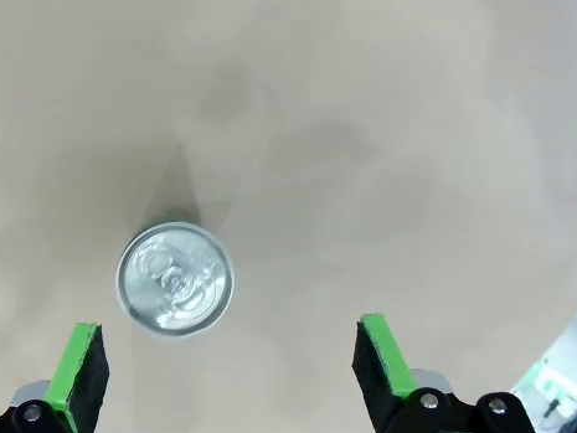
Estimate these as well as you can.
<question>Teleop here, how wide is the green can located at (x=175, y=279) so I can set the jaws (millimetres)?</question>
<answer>52 millimetres.</answer>
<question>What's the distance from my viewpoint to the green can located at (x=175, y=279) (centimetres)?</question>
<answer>19.3 centimetres.</answer>
